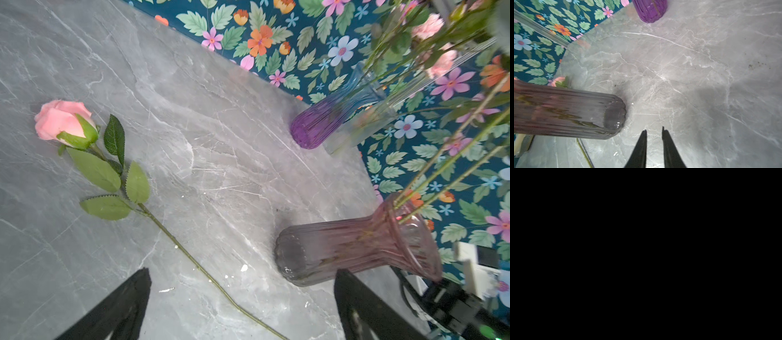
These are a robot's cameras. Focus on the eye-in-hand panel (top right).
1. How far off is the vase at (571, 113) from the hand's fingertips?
16.5 cm
